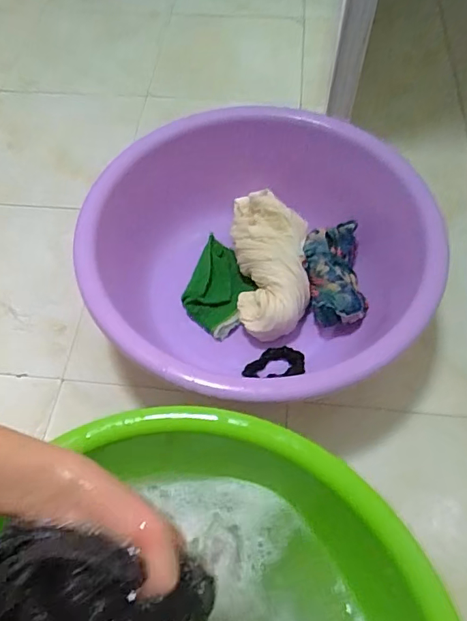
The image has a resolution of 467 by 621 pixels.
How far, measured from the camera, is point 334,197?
711 mm

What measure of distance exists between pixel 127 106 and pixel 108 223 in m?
0.41

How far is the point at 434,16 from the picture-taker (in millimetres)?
1058

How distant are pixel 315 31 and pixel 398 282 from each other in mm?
729

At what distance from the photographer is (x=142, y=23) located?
103.4cm

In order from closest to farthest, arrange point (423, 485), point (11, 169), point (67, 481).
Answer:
point (67, 481) < point (423, 485) < point (11, 169)

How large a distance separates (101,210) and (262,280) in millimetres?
240

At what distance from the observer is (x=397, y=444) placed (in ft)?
1.98

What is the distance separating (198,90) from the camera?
43.88 inches

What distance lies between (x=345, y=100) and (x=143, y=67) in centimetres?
43.8

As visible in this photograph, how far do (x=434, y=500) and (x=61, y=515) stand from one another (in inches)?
16.27

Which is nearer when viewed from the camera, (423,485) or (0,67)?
(423,485)

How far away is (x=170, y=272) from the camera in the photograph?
0.77 meters

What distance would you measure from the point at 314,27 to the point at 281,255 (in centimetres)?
67.7

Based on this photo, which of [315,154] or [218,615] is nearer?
[218,615]

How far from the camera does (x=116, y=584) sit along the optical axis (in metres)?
0.31

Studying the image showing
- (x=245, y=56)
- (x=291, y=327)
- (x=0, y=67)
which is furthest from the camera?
(x=245, y=56)

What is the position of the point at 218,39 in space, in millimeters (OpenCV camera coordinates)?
(-32, -589, 1070)

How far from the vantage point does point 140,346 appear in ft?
1.67

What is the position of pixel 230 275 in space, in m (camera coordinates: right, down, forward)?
(-0.004, -0.052, 0.729)

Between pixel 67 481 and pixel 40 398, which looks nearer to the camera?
pixel 67 481

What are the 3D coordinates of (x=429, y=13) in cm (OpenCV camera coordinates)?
(42.1, -63.7, 106.5)
